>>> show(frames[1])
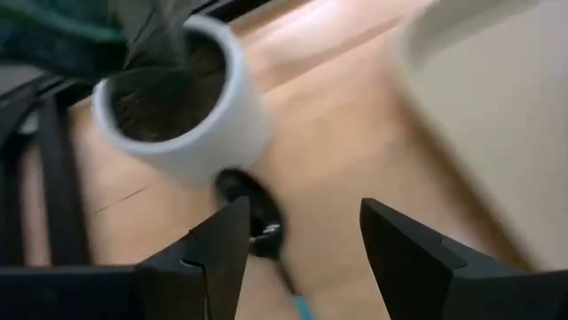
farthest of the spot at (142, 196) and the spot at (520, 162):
The spot at (142, 196).
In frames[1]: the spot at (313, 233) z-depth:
20.1 centimetres.
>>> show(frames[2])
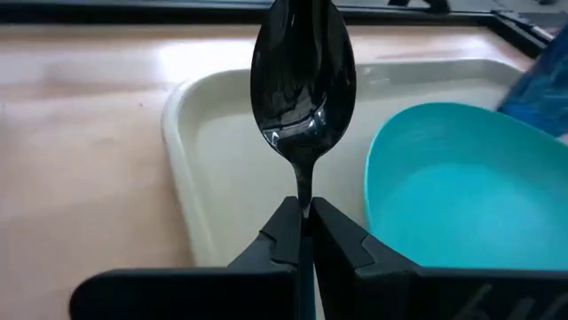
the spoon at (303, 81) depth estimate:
9.5 centimetres.
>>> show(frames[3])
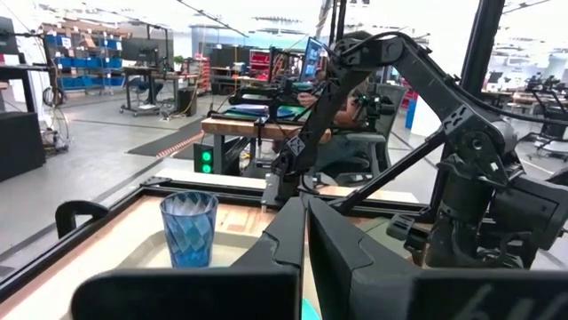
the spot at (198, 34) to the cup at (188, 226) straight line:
565.4 centimetres.
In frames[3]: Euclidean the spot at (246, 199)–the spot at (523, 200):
53.1 centimetres.
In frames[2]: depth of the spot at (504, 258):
20.5 centimetres.
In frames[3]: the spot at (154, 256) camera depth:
50.0 centimetres.
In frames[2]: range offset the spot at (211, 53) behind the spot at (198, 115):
5.6 centimetres.
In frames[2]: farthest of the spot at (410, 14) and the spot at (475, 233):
The spot at (410, 14).
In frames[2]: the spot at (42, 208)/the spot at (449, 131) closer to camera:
The spot at (42, 208).
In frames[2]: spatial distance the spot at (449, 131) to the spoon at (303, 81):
21.2 centimetres.
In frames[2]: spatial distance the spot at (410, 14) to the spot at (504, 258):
37.0 centimetres.
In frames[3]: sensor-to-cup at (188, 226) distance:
43.4 centimetres.
